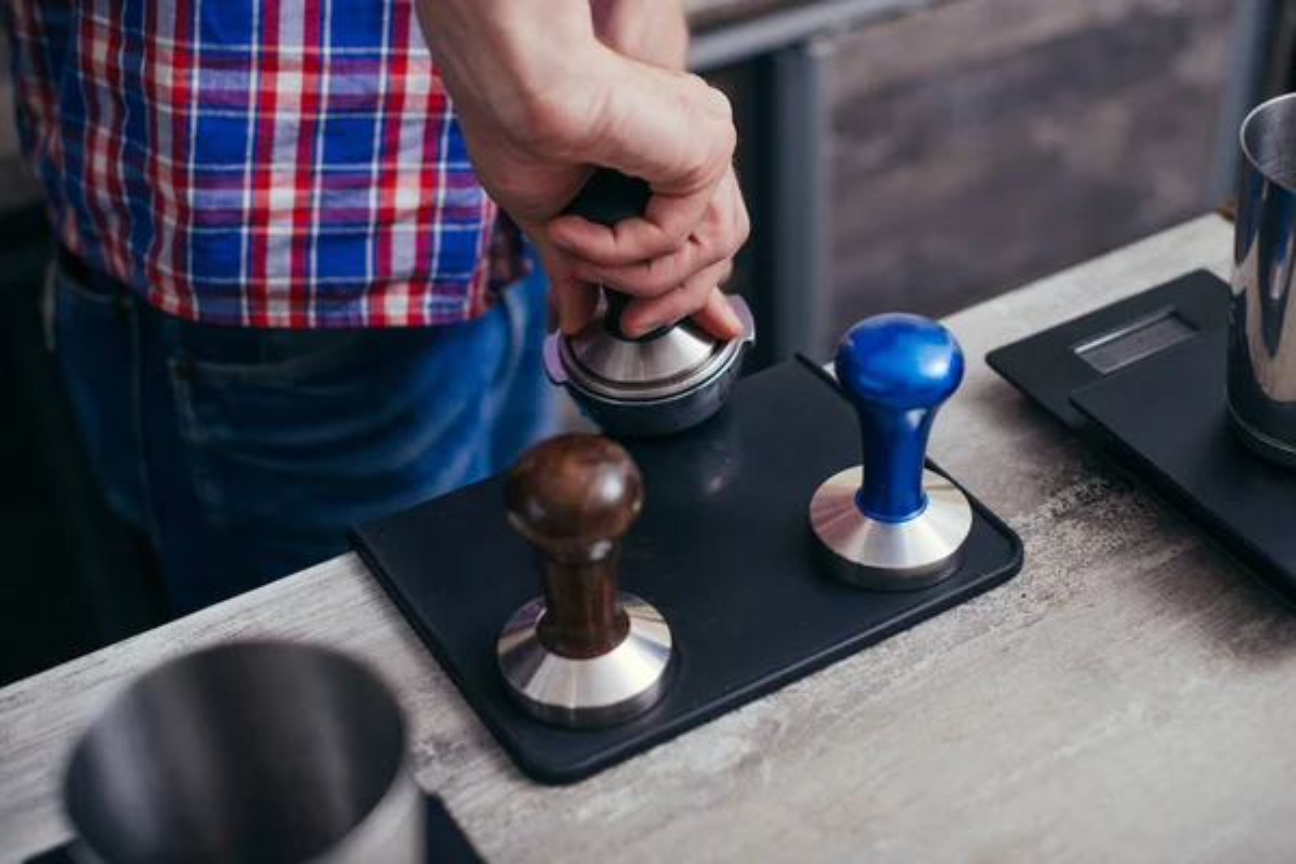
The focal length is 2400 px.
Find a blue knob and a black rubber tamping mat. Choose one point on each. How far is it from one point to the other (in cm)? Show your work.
Blue knob: pixel (897, 405), depth ≈ 83.3 cm
Black rubber tamping mat: pixel (677, 567), depth ≈ 87.5 cm
Gap in the image plane ≈ 9.6 cm
Depth gap = 87.5 − 83.3 = 4.2 cm
Distance = √(gap in the image plane² + depth gap²) = √(9.6² + 4.2²) = 10.5 cm
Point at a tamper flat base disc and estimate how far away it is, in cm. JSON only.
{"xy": [586, 677], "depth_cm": 81.8}
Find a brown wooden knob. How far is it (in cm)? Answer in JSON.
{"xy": [577, 534], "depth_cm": 76.4}
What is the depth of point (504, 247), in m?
1.131
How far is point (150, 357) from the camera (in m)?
1.145
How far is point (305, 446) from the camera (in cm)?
113.3
